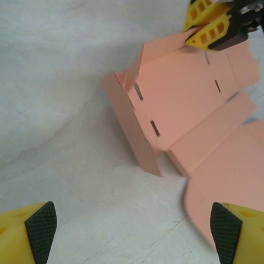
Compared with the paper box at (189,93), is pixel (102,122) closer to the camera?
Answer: yes
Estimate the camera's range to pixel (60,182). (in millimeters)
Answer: 195 millimeters
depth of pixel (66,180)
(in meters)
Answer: 0.197 meters
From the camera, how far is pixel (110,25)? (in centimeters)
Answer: 31.0 centimeters
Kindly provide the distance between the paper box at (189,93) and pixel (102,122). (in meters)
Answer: 0.122 meters
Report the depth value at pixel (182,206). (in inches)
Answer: 9.0 inches
